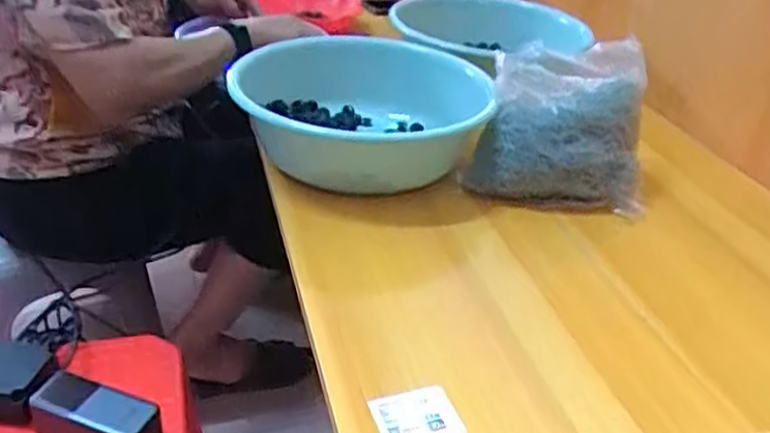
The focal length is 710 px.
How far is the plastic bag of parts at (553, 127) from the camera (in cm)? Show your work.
Edges: (459, 176), (639, 176)
Actual size: about 21.4 cm
Apparent size = 639 - 459 = 180 px
Depth = focal length * actual size / apparent size = 710 * 21.4 / 180 = 84.4 cm
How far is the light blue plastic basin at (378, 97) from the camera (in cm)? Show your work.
Edges: (227, 90), (495, 90)
Actual size: about 32.2 cm
Apparent size = 495 - 227 = 268 px
Depth = focal length * actual size / apparent size = 710 * 32.2 / 268 = 85.3 cm
